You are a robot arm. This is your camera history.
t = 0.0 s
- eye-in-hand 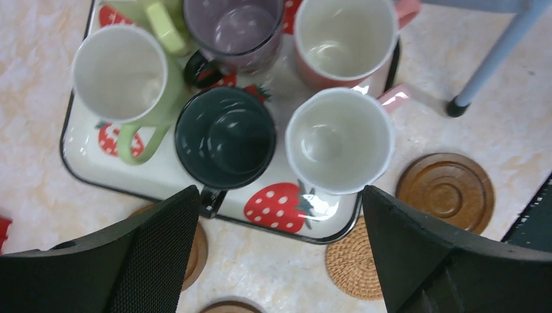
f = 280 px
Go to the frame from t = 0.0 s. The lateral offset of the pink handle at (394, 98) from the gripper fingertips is 94 mm to the right.
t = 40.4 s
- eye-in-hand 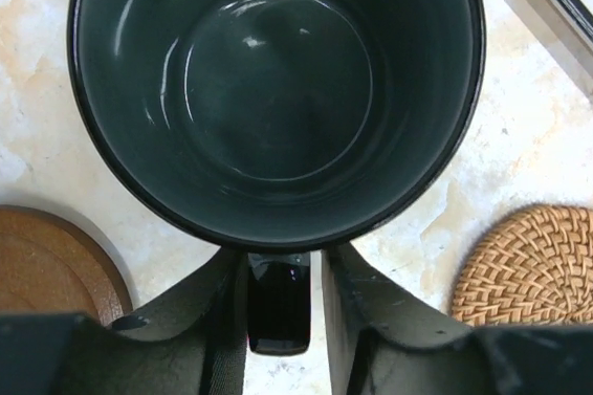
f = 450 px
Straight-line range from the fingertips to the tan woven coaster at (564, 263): 129 mm.
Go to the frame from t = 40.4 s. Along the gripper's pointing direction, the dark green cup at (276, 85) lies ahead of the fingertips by 31 mm.
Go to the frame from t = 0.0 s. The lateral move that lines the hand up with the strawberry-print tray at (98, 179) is 222 mm to the left.
